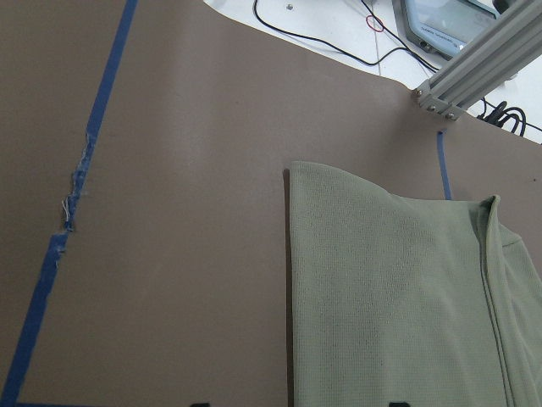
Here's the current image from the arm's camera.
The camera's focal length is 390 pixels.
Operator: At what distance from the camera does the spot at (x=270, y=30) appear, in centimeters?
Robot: 64 cm
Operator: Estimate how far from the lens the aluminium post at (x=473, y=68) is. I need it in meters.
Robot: 0.46 m
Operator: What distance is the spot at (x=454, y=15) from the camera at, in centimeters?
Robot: 86 cm
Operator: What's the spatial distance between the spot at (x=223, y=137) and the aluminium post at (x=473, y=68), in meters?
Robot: 0.31 m
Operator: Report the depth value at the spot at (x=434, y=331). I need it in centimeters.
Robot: 39 cm
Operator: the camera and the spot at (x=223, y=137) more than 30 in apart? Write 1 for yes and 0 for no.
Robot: 0
